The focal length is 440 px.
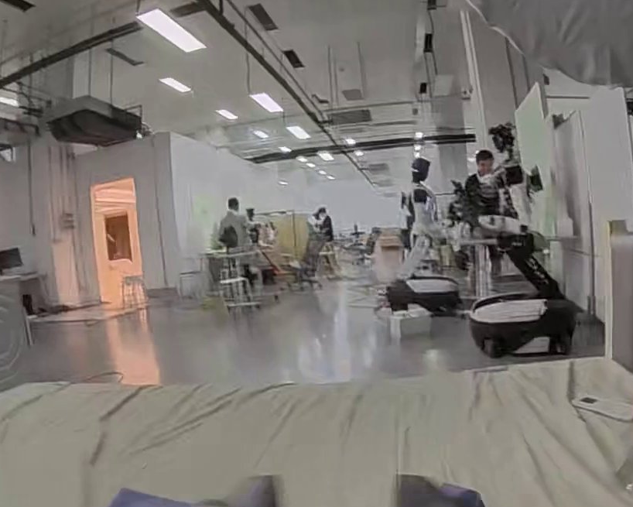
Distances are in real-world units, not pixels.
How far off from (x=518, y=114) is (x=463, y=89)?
3154 mm

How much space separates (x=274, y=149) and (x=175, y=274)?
112.25 inches

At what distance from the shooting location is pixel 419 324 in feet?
11.546

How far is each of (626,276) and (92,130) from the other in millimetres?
7710

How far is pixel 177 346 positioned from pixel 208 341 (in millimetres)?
306

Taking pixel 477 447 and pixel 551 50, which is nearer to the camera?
pixel 477 447

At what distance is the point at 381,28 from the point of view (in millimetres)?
7380

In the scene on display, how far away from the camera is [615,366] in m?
0.931

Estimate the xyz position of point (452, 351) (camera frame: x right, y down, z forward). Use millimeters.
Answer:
(960, 681, 2949)

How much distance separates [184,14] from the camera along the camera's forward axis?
454.8 centimetres

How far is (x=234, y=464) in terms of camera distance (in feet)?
2.416

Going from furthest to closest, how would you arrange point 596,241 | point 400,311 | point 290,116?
point 290,116
point 400,311
point 596,241

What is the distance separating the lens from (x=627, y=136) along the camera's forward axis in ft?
7.069

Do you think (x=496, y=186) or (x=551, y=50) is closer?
(x=551, y=50)

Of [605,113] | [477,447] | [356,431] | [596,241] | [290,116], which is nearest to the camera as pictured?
[477,447]

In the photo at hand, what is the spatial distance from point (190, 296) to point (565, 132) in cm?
592.6

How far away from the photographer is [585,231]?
3.188m

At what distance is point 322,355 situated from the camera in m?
3.278

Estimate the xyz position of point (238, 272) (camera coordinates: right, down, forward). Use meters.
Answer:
(-1.075, 0.258, 6.005)

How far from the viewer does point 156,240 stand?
23.678 feet

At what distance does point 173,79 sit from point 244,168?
2.235m

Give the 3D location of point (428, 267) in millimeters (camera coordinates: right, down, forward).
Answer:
(1133, 132, 4359)
